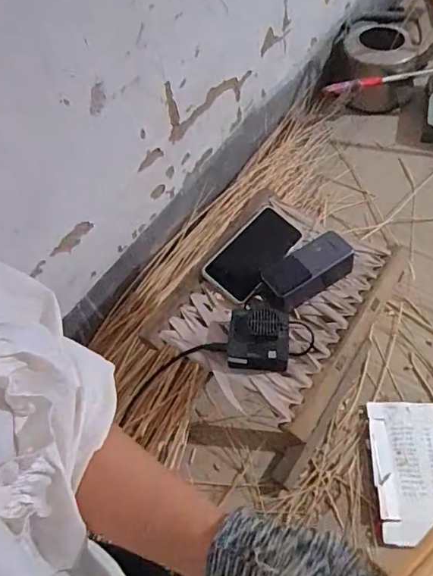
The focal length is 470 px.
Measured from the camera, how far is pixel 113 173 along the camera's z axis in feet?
2.457

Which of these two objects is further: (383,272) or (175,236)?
(175,236)

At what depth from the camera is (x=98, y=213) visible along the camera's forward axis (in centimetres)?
76.0

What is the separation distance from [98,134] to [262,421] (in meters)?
0.578

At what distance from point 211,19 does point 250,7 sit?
0.150 metres

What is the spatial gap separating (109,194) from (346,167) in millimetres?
713

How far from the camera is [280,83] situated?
3.741 feet

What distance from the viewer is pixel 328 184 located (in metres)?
1.194

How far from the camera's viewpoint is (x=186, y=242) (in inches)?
40.04

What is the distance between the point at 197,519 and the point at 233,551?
0.035 metres

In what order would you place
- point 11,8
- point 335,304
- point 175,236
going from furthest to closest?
point 175,236
point 335,304
point 11,8

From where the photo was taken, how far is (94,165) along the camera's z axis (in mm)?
703

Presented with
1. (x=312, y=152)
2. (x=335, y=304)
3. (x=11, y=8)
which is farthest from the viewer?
(x=312, y=152)

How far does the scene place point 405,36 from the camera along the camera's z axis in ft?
4.273

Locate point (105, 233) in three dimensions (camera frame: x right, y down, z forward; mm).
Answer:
(-188, -92, 799)

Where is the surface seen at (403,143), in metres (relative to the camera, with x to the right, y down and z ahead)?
(0.519, -0.400, 1.273)

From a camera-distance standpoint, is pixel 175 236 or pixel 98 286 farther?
pixel 175 236

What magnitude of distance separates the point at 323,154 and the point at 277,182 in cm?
19.7

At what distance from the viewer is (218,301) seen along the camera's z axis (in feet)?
2.223

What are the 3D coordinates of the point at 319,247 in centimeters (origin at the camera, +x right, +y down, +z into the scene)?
(14.7, -5.8, 66.6)

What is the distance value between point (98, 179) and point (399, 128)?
3.082 feet

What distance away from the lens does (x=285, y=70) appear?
112.8 cm

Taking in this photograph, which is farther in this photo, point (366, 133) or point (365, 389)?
point (366, 133)
